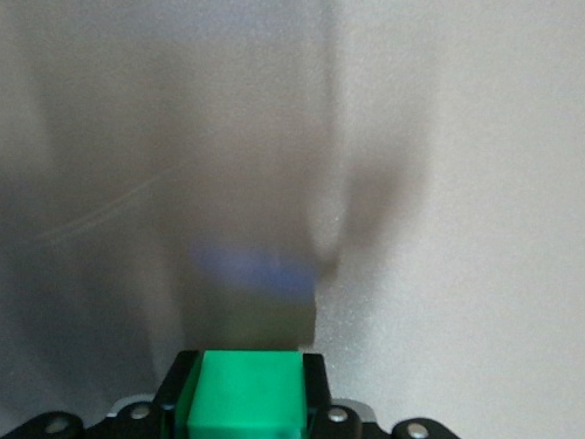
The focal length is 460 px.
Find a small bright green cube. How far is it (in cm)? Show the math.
Location: (247, 418)
Endpoints: (188, 427), (305, 427)
Size in pixels = 305 - 188 = 117 px
Real size ≈ 3.1 cm
Depth = focal length × real size / size in pixels = 460 × 3.1 / 117 = 12.2 cm
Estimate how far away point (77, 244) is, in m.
0.15
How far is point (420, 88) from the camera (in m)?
0.13
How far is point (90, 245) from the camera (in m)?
0.15
